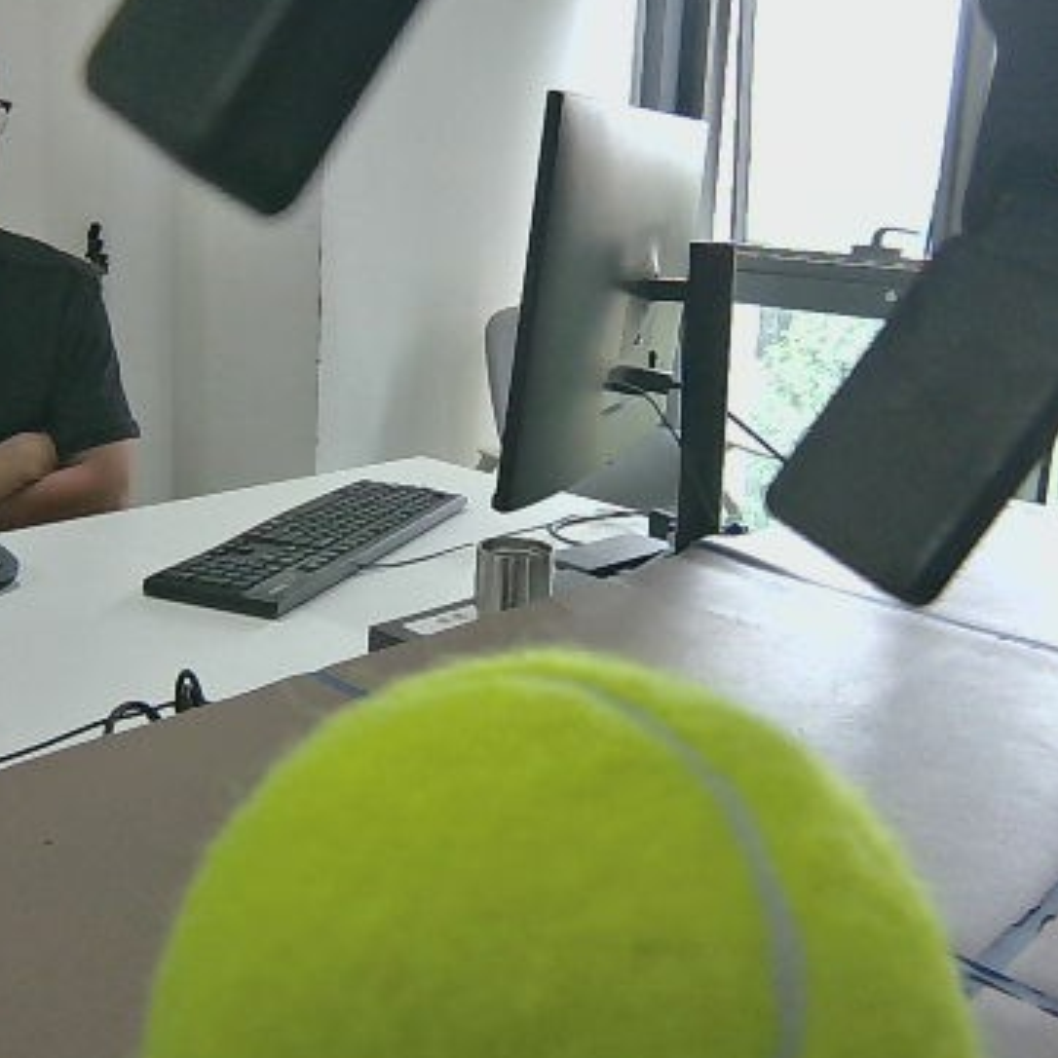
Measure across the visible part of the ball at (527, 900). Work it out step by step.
Physical size: about 6.4 cm
Opposite edges: (185, 900), (927, 900)
Size in pixels = 927 - 185 = 742 px
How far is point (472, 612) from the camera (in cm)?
101.5
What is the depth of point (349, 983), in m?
0.103
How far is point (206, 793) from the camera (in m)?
0.649
